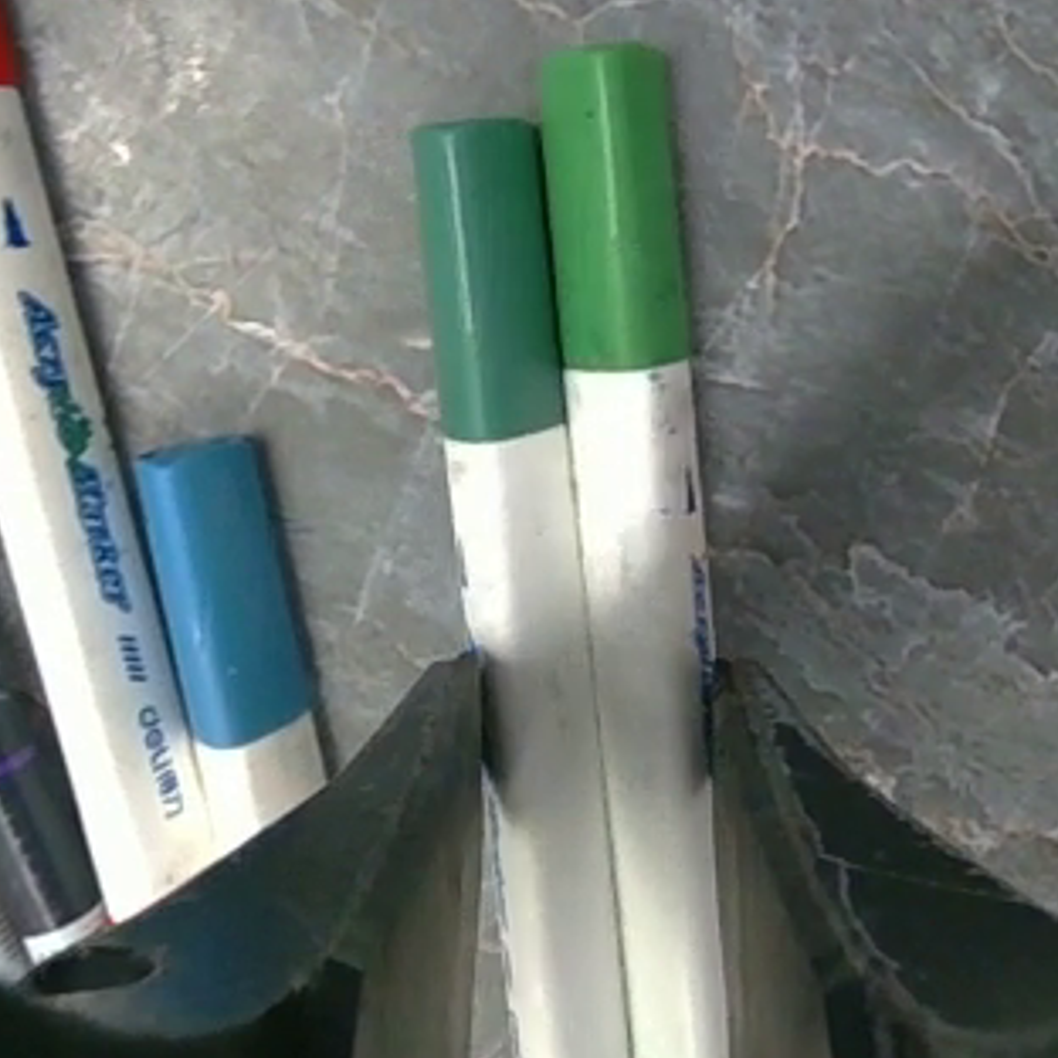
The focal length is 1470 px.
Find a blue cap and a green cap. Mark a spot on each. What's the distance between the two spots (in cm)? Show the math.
Blue cap: at (198, 483), depth ≈ 14.5 cm
Green cap: at (608, 86), depth ≈ 13.5 cm
Gap in the image plane ≈ 5.4 cm
Depth gap = 14.5 - 13.5 = 1.0 cm
Total distance = sqrt(gap in the image plane^2 + depth gap^2) = sqrt(5.4^2 + 1.0^2) = 5.5 cm
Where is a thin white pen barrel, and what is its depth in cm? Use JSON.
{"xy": [510, 483], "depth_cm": 14.1}
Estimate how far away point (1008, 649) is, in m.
0.158
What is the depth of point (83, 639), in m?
0.147
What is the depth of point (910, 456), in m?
0.153
